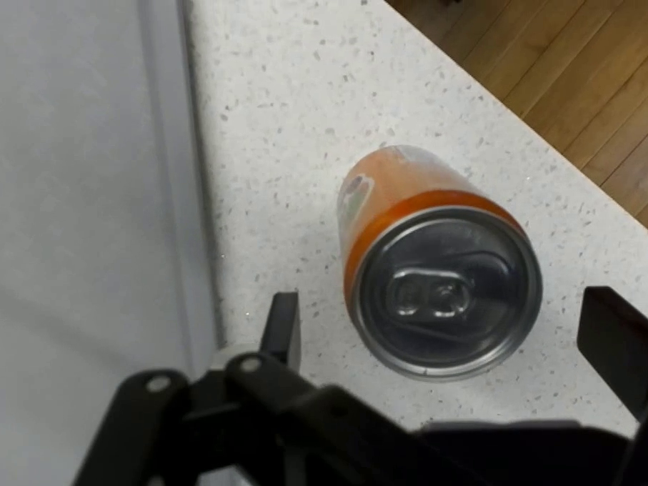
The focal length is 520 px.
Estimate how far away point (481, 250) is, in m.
0.14
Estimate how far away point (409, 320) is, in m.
0.15
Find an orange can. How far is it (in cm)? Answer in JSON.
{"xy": [443, 288], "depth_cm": 14.5}
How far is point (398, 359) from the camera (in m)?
0.15
